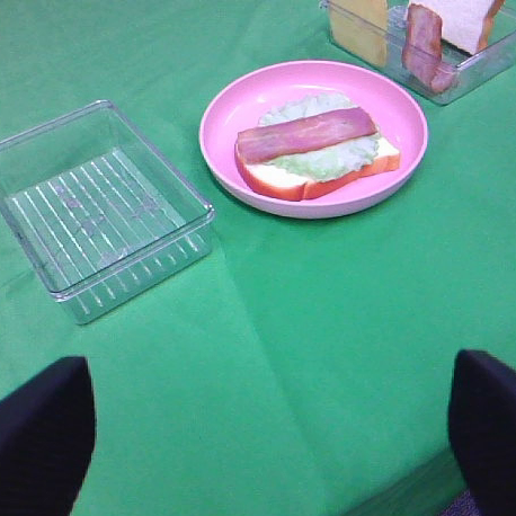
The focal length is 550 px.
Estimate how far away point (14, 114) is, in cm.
60.0
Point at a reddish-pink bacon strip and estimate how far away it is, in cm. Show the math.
Location: (263, 143)
Endpoints: (236, 150), (371, 118)
Apparent span = √((371 - 236)² + (150 - 118)²) = 139 px
Actual span ≈ 12.9 cm
Distance = focal length · actual span / apparent span = 550 · 12.9 / 139 = 51.0 cm
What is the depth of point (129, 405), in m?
0.382
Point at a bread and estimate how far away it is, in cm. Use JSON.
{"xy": [468, 21], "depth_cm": 61.5}
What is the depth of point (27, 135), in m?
0.502
